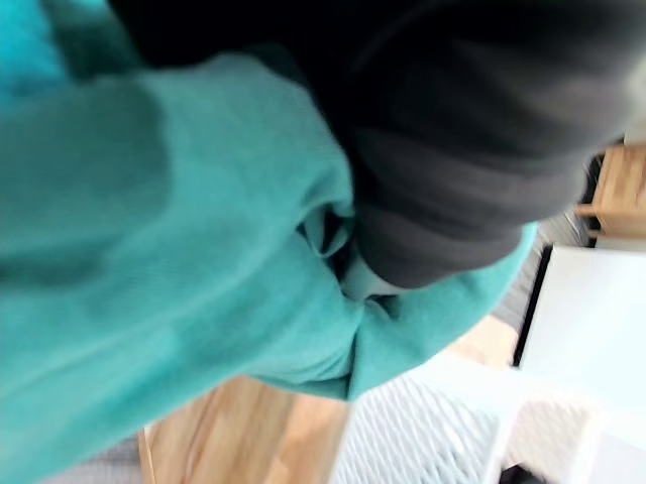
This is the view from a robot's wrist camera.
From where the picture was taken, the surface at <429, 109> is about 6.8cm away.
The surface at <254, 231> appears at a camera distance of 7.2cm.
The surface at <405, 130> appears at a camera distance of 7.3cm.
